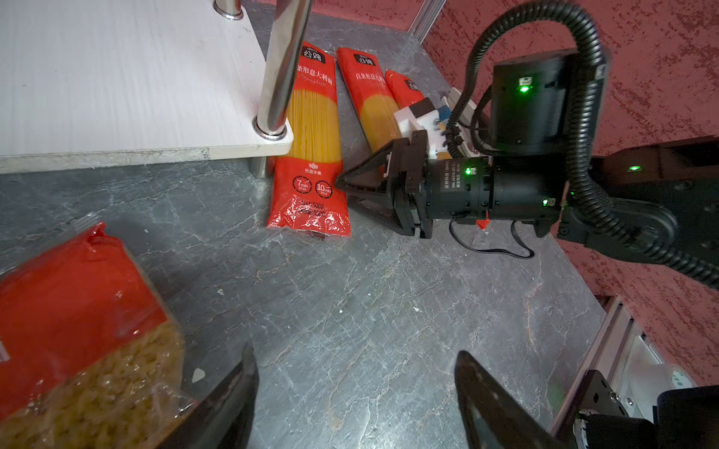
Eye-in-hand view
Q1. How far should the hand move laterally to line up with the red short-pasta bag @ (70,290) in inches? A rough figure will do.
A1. 6in left or so.

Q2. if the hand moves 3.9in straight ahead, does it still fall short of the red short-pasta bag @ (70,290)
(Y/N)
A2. N

